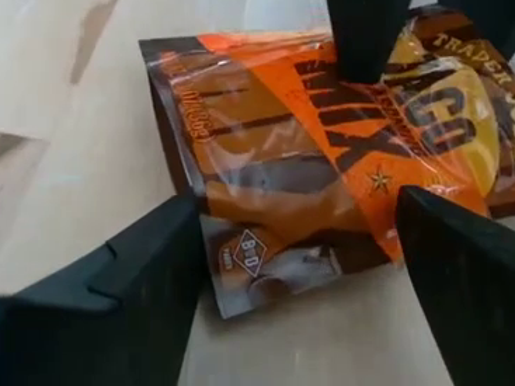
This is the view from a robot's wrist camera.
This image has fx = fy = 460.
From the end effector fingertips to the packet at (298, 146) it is 17 mm.
